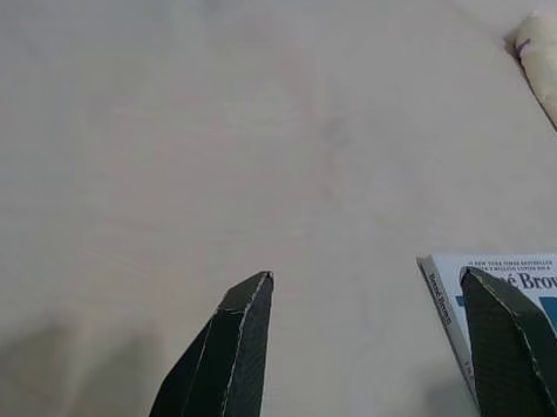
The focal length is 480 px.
Would you say the spot at pixel x=367, y=244 or the spot at pixel x=330, y=409 is farther from the camera?

spot at pixel x=367, y=244

Would you say the spot at pixel x=206, y=145 or the spot at pixel x=413, y=243 is farther from the camera?

spot at pixel x=413, y=243

Would you say the spot at pixel x=222, y=137 or the spot at pixel x=114, y=332 is farther from the camera?

spot at pixel x=222, y=137

depth of the spot at pixel x=53, y=288
(in millimetres) Roughly is fine. Leave out the unit.

184

Say how far the spot at pixel x=222, y=137 is from the spot at pixel x=206, y=145. (in millimetres) Roughly is fine. Leave out the unit.

16

what is distance between the spot at pixel x=53, y=288 and the spot at pixel x=330, y=409
(in millimetres) Roughly is fine. Leave out the unit.

126

